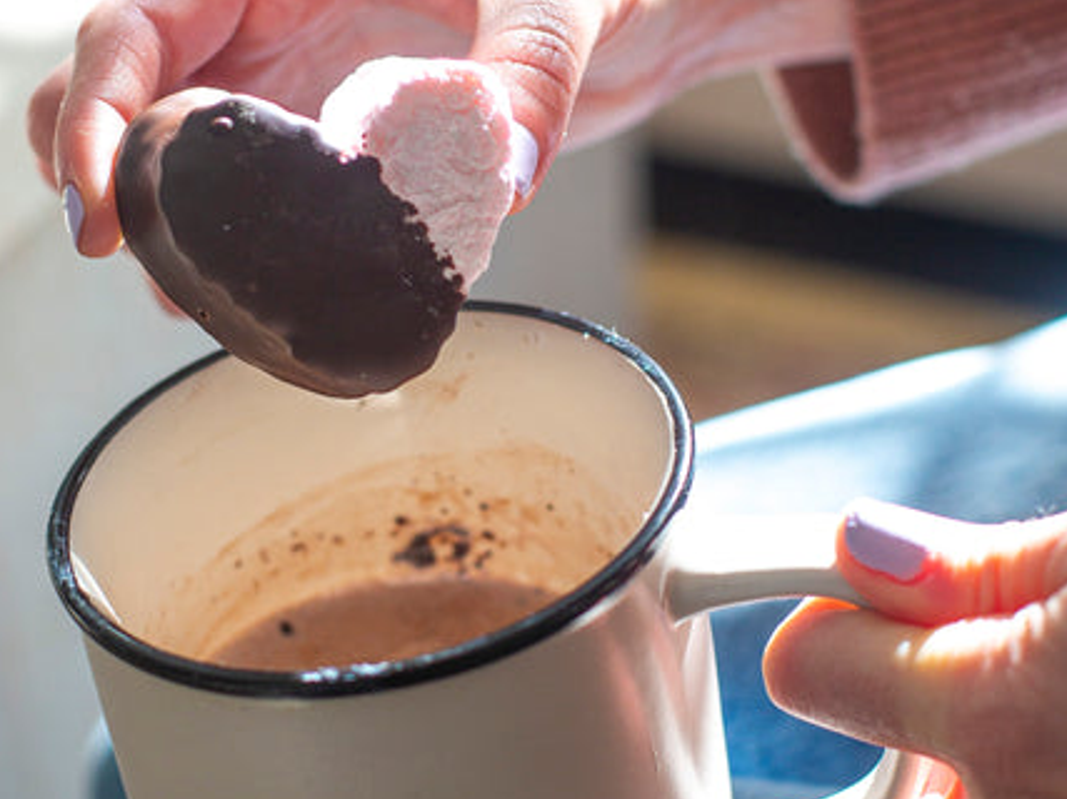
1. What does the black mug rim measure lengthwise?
About 8.5 cm
